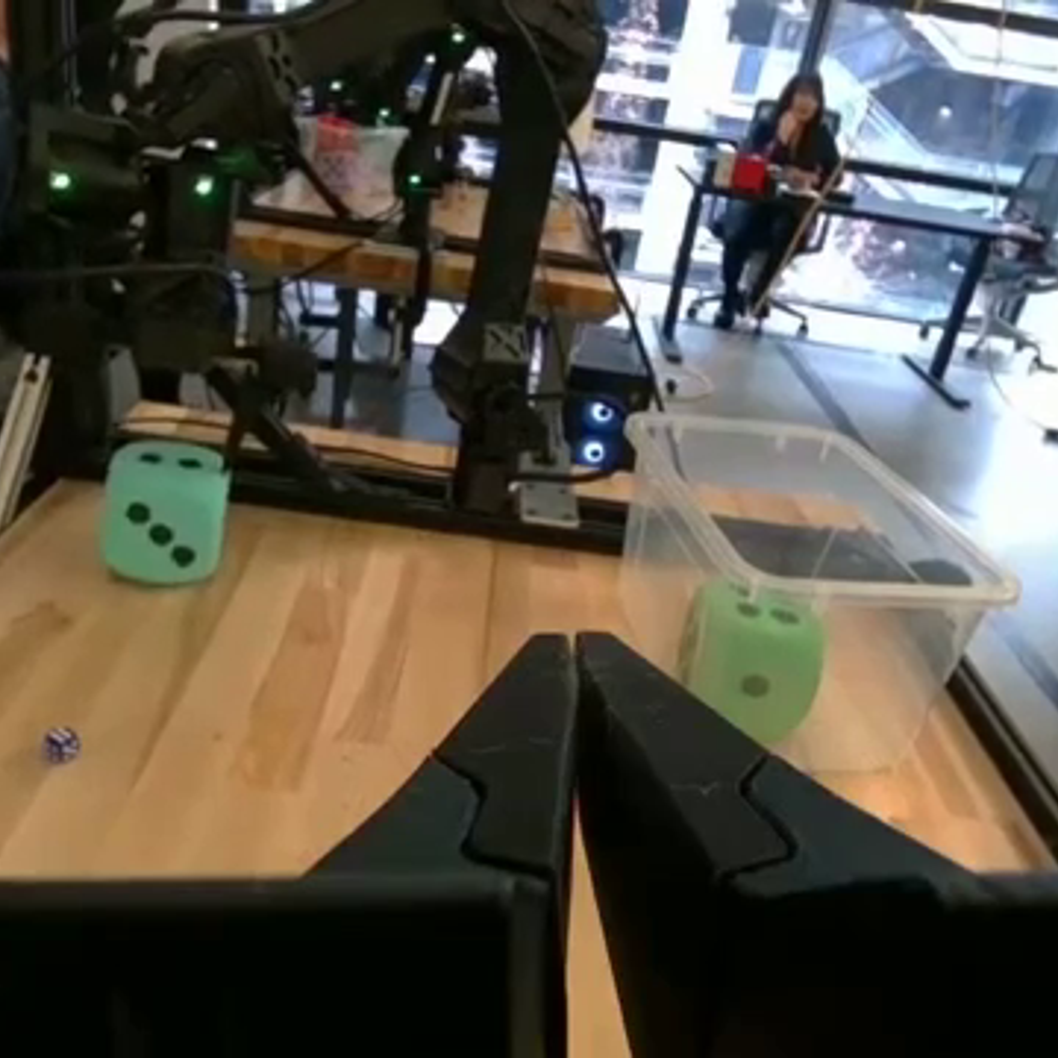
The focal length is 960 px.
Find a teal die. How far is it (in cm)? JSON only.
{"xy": [168, 480], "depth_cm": 67.6}
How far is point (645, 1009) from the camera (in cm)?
7.9
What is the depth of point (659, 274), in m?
4.61
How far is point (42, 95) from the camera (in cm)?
67.0
